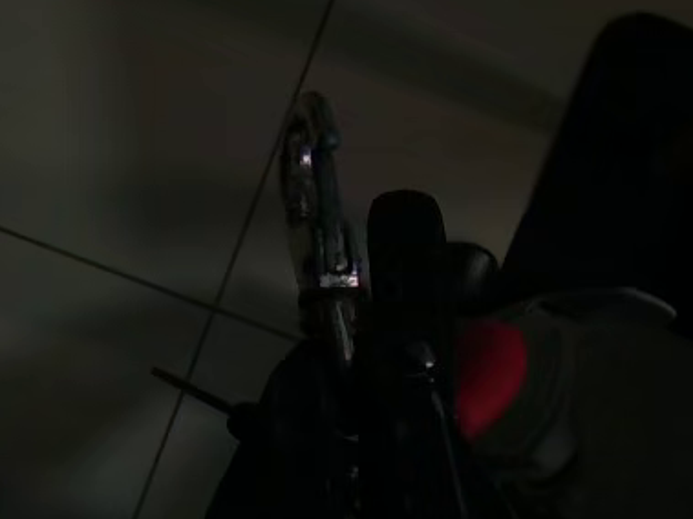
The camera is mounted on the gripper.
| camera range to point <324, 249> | 0.11 m |
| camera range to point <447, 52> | 0.63 m |
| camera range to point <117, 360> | 0.63 m |
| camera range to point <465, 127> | 0.64 m |
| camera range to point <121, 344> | 0.62 m |
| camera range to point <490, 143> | 0.64 m |
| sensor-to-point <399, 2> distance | 0.62 m |
